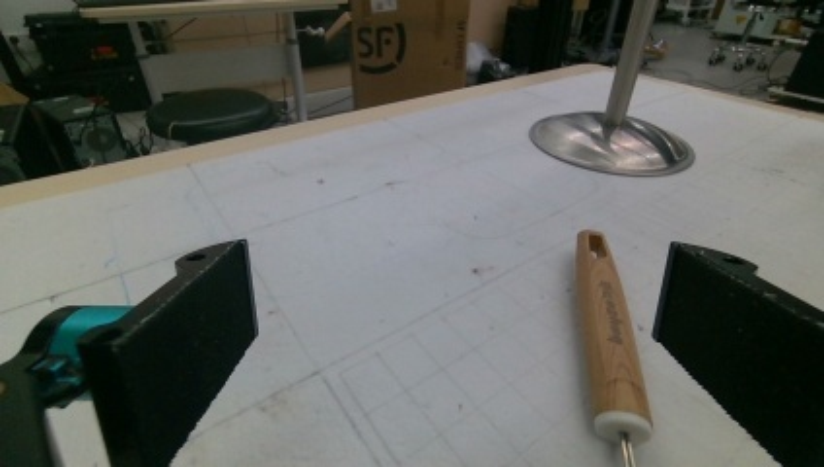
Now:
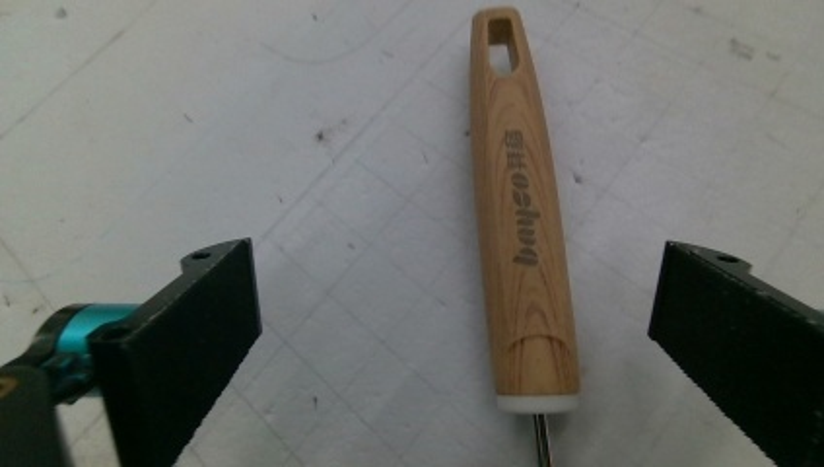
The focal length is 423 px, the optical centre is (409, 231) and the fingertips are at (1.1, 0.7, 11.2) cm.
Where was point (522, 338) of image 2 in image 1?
[615, 379]
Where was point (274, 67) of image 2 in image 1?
[449, 233]
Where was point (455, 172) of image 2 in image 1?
[561, 307]
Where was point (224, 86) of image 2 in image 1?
[416, 234]
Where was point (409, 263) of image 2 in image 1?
[529, 345]
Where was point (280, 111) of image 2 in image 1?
[451, 254]
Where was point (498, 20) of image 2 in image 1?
[594, 236]
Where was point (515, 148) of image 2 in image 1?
[607, 289]
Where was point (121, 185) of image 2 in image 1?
[342, 264]
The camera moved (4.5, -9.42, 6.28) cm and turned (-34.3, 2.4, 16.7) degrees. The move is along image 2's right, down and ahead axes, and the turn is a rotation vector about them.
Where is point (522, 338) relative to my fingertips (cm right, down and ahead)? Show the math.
In image 1: (615, 379)
Lens distortion: small
Without the rotation = (615, 379) rotated by (34.3, -2.4, -16.7) degrees = (592, 57)
Parallax in y = 57 - 338 = -281 px
Pixels from centre = 57 - 231 = -174 px
Depth = (focal length × move down - pixels from centre × move ahead) / parallax = (423 × (-9.42) - (-174) × 6.28) / (-281) = (-3984.66 - (-1092.72)) / (-281) = -2891.94 / (-281) = 10.3 cm
Right of the camera = (x - centre x) × depth / focal length = (522 - 409) × 10.3 / 423 = 2.8 cm
Down from the camera = (y - centre y) × depth / focal length = (338 - 231) × 10.3 / 423 = 2.6 cm
Offset = (right, down, depth) - fingertips = (2.8, 2.6, 10.3) - (1.1, 0.7, 11.2) = (1.7, 1.9, -0.9) cm
Between the fingers? maybe
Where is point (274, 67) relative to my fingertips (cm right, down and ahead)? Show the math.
In image 1: (449, 233)
Lens distortion: small
Without the rotation = (449, 233) rotated by (34.3, -2.4, -16.7) degrees = (393, -62)
Parallax in y = -62 - 67 = -129 px
Pixels from centre = -62 - 231 = -293 px
Depth = (focal length × move down - pixels from centre × move ahead) / parallax = (423 × (-9.42) - (-293) × 6.28) / (-129) = (-3984.66 - (-1840.04)) / (-129) = -2144.62 / (-129) = 16.6 cm
Right of the camera = (x - centre x) × depth / focal length = (274 - 409) × 16.6 / 423 = -5.3 cm
Down from the camera = (y - centre y) × depth / focal length = (67 - 231) × 16.6 / 423 = -6.4 cm
Offset = (right, down, depth) - fingertips = (-5.3, -6.4, 16.6) - (1.1, 0.7, 11.2) = (-6.4, -7.1, 5.4) cm
Between the fingers? no
